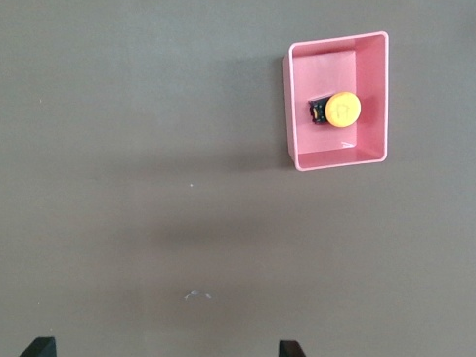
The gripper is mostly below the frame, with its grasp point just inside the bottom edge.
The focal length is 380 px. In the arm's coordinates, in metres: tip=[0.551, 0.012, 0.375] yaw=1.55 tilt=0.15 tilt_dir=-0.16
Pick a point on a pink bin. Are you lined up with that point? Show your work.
Pink bin: pixel (324, 67)
Spot straight below the gripper: (190, 184)
Gap right in the picture ~ 0.175 m
Gap up in the picture ~ 0.152 m
Picture right, in the arm's axes = (cos(yaw), sin(yaw)) = (cos(1.55), sin(1.55)) = (0.021, 1.000)
Picture up, in the arm's axes = (-sin(yaw), cos(yaw)) = (-1.000, 0.021)
Move = gap right * picture right + gap up * picture up = 0.175 * (0.021, 1.000) + 0.152 * (-1.000, 0.021) = (-0.148, 0.178) m
Goal = tip + move = (0.551, 0.012) + (-0.148, 0.178) = (0.403, 0.190) m
Distance to move = sqrt((-0.148)**2 + 0.178**2) = 0.231 m
Lined up (within 0.02 m)? 0.231 >= 0.02, so no
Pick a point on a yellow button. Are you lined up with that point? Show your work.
Yellow button: pixel (344, 105)
Spot straight below the gripper: (190, 184)
Gap right in the picture ~ 0.175 m
Gap up in the picture ~ 0.104 m
Picture right, in the arm's axes = (cos(yaw), sin(yaw)) = (cos(1.55), sin(1.55)) = (0.021, 1.000)
Picture up, in the arm's axes = (-sin(yaw), cos(yaw)) = (-1.000, 0.021)
Move = gap right * picture right + gap up * picture up = 0.175 * (0.021, 1.000) + 0.104 * (-1.000, 0.021) = (-0.100, 0.177) m
Goal = tip + move = (0.551, 0.012) + (-0.100, 0.177) = (0.451, 0.189) m
Distance to move = sqrt((-0.100)**2 + 0.177**2) = 0.203 m
Lined up (within 0.02 m)? 0.203 >= 0.02, so no
